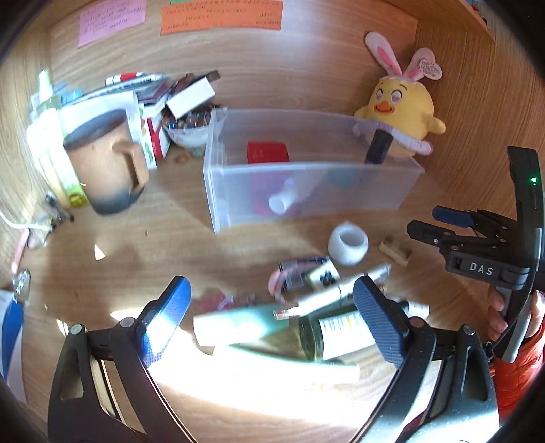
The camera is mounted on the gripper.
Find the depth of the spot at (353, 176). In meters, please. Roughly 0.198 m from the viewpoint.
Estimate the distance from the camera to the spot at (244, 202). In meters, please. 0.197 m.
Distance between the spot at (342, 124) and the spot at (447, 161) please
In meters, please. About 0.244 m, straight-line.
